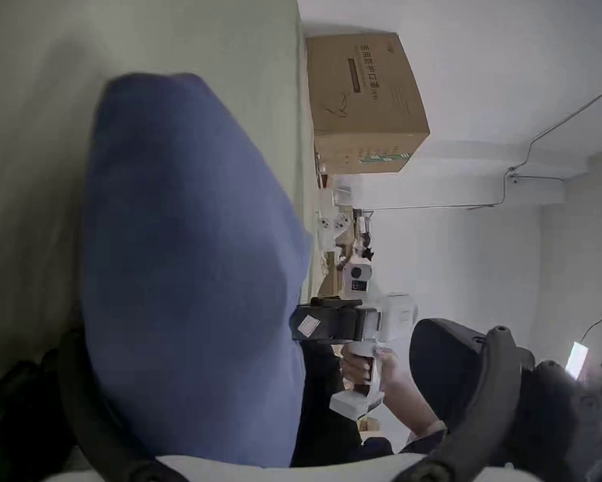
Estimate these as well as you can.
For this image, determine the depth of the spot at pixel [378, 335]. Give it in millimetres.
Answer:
I'd say 281 mm.
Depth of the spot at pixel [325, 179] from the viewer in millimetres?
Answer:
It's roughly 1376 mm from the lens.
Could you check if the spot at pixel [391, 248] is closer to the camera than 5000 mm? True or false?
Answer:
True.
